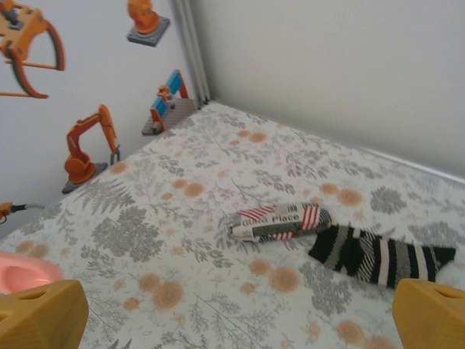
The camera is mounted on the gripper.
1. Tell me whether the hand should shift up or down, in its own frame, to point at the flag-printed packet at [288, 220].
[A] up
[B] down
[B] down
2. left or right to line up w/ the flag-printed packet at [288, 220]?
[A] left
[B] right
[B] right
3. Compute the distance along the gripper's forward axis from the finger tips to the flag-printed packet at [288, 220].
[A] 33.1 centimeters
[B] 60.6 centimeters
[A] 33.1 centimeters
